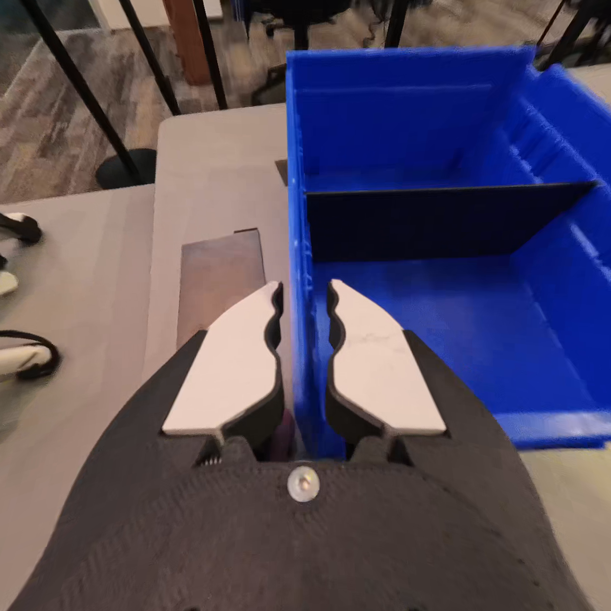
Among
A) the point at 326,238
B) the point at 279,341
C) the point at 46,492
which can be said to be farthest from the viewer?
the point at 46,492

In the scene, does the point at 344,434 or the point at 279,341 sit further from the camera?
the point at 279,341

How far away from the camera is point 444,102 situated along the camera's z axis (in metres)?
0.237

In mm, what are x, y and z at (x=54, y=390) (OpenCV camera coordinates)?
(-259, 88, 265)

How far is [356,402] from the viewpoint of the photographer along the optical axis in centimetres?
6.8

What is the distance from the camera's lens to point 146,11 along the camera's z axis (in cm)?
251.5

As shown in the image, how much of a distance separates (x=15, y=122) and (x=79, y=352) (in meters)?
2.591

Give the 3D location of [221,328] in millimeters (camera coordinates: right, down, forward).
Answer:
(-31, 9, 94)

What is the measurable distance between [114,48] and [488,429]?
3.778m

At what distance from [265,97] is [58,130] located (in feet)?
4.600

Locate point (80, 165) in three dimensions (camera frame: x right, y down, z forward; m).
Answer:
(-1.338, -0.832, 1.521)

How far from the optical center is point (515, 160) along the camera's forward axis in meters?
0.224

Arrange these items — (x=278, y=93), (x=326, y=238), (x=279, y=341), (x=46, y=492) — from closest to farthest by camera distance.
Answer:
1. (x=279, y=341)
2. (x=326, y=238)
3. (x=46, y=492)
4. (x=278, y=93)

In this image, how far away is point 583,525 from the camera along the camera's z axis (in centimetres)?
14.5

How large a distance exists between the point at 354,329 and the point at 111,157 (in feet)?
6.924

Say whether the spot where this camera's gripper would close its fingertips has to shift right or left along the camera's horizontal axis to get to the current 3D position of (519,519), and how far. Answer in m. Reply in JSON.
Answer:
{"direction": "right", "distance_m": 0.040}

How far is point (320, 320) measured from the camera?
20.1 cm

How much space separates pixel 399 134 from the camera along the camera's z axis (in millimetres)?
259

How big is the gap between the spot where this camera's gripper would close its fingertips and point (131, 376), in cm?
24.0

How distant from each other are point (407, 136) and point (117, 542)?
333mm

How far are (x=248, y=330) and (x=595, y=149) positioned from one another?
0.255 meters

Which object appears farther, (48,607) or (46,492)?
(46,492)

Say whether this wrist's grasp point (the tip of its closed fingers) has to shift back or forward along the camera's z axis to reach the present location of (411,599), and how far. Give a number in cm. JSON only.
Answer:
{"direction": "back", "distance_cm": 10.6}

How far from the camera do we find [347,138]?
0.259m

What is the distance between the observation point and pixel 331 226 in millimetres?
187

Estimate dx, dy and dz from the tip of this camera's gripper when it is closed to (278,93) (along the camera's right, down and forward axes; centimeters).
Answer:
(-20.4, -158.1, 178.3)
